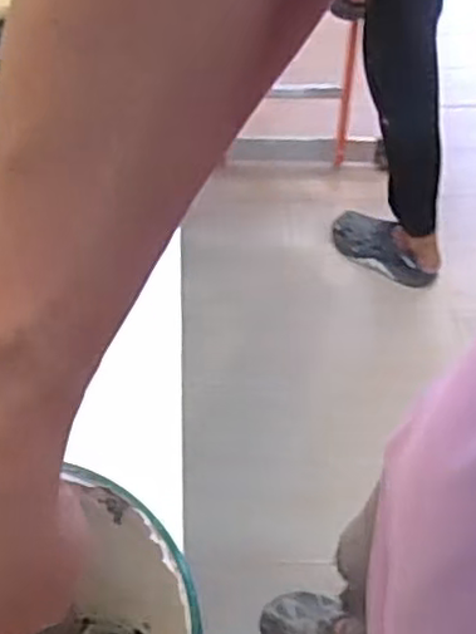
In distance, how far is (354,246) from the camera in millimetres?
1903

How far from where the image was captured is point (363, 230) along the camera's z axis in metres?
1.902

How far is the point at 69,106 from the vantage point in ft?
0.721

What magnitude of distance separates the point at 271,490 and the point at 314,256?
637 mm

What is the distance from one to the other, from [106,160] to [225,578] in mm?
1209

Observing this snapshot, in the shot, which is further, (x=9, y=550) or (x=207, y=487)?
(x=207, y=487)

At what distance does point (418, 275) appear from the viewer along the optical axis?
185.7cm

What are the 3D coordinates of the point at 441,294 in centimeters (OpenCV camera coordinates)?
(44.2, -4.5, 183.7)

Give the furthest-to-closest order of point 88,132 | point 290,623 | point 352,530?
point 290,623, point 352,530, point 88,132

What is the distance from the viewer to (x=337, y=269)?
188.1 centimetres

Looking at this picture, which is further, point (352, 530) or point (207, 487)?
point (207, 487)

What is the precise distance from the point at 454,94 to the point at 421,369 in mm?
1200

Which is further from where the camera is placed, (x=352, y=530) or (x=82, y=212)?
(x=352, y=530)

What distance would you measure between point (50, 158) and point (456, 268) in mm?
1745

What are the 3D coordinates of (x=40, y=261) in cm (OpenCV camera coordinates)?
(-5.8, -1.6, 23.1)

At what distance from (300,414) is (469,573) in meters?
1.324

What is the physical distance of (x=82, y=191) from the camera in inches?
8.97

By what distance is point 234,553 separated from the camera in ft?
4.460

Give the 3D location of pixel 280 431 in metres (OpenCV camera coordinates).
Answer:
(0.081, 0.228, 1.579)

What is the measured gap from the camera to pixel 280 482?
1502mm

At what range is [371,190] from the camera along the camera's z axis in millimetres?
2127

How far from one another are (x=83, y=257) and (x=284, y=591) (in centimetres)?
121.3

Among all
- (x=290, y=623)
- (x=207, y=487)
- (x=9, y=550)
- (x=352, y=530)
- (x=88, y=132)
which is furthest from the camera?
(x=207, y=487)
